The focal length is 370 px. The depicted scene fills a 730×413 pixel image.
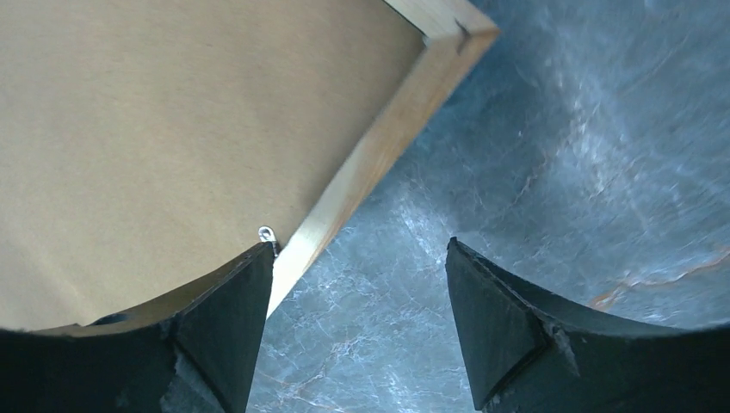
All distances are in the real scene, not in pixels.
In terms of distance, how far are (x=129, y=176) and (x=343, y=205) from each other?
0.13m

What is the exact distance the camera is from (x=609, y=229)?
14.2 cm

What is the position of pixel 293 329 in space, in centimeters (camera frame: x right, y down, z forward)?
(-4.1, 7.1, 21.8)

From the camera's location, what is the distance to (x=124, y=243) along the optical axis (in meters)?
0.23

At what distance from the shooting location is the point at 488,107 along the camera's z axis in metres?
0.14

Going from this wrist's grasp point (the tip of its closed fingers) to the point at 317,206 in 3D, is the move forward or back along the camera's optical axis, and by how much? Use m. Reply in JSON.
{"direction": "forward", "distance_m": 0.022}

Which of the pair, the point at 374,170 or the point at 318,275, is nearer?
the point at 374,170

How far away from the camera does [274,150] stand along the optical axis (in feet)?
0.57

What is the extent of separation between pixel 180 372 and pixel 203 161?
0.14 m

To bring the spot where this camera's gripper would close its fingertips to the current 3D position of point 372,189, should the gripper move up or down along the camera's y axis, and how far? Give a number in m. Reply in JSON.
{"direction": "up", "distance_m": 0.025}

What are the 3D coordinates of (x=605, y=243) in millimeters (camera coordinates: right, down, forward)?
(95, 14, 145)

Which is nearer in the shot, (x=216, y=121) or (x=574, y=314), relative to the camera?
(x=574, y=314)

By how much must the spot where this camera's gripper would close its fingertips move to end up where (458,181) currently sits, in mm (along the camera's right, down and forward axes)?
(41, -28, 4)

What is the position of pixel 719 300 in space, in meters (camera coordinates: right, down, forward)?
(0.135, 0.035, 0.140)

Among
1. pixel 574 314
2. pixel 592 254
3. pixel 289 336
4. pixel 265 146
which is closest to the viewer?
pixel 574 314

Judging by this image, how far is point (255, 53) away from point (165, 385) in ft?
0.45

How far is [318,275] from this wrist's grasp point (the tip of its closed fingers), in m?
0.06

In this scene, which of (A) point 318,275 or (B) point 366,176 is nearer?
(B) point 366,176

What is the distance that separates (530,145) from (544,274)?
0.06 metres

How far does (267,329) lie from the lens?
0.740 ft

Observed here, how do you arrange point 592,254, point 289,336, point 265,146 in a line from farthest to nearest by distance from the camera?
1. point 289,336
2. point 265,146
3. point 592,254

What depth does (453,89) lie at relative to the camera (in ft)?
0.44

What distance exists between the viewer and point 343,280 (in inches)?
7.59

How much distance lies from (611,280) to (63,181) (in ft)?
0.99

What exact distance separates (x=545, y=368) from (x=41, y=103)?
10.74 inches

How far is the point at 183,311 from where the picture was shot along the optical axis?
0.258ft

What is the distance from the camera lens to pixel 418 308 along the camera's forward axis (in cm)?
18.4
